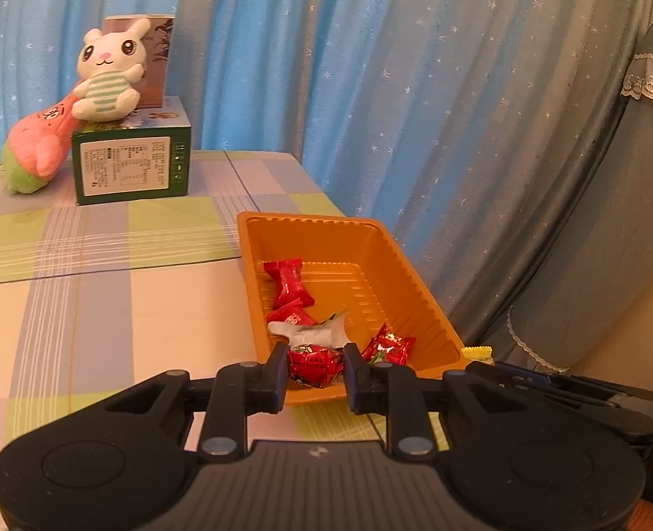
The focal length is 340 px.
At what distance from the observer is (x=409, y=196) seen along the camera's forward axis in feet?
3.486

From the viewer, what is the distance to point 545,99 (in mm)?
779

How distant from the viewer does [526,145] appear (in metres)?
0.879

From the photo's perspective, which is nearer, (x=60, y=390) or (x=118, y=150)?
(x=60, y=390)

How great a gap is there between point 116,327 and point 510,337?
1.273 meters

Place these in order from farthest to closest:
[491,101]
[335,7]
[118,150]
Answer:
[491,101] > [335,7] > [118,150]

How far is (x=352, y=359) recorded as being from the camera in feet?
0.404

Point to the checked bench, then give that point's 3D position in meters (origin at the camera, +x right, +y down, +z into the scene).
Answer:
(101,308), at (-0.259, 0.049, 0.324)

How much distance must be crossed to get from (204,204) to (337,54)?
514mm

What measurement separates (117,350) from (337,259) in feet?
1.072

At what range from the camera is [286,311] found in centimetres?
37.8

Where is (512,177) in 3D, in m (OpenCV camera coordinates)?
(0.605, -0.286, 0.948)

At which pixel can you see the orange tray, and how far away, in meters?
[421, 290], 0.398 meters

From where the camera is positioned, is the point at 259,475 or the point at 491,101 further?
the point at 491,101

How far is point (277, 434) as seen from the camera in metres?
0.280

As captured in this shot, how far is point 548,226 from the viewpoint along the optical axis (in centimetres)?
106.5

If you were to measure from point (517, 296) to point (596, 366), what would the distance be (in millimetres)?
466

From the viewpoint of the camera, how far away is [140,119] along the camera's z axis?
462mm

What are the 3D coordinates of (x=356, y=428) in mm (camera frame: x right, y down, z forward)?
(30, 160, 303)

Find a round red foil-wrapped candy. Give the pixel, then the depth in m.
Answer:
(315, 366), 0.132 m
